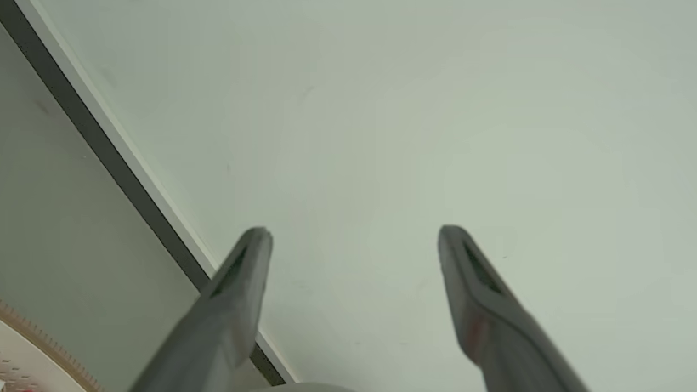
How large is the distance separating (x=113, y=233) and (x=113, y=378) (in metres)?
0.23

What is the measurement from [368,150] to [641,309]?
63.8 cm

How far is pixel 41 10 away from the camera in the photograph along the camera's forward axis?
56.6 cm

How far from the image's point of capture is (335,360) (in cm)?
93.2

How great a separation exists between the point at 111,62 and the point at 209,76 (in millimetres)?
147

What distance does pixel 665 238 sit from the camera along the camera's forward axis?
2.354 ft

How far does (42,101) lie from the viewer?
2.005ft

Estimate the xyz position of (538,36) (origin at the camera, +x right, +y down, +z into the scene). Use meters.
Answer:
(0.258, -0.217, 0.565)

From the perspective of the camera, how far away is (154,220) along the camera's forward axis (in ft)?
2.46

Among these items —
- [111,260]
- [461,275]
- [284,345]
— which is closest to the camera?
[461,275]

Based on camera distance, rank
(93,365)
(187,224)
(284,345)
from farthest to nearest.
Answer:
1. (284,345)
2. (187,224)
3. (93,365)

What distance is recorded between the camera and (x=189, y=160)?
0.69 m

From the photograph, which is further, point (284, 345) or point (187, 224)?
point (284, 345)

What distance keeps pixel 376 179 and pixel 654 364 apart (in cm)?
76.2

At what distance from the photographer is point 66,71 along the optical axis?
23.73 inches

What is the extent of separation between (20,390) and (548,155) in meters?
0.74

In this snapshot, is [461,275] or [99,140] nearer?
[461,275]

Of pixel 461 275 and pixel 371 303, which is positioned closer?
pixel 461 275

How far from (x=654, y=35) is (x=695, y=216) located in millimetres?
337

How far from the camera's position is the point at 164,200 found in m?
0.72

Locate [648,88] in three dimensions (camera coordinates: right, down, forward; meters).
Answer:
(0.432, -0.154, 0.590)

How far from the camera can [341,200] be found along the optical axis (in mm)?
713

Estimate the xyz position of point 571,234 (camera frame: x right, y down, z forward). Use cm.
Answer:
(39.2, 6.7, 72.5)
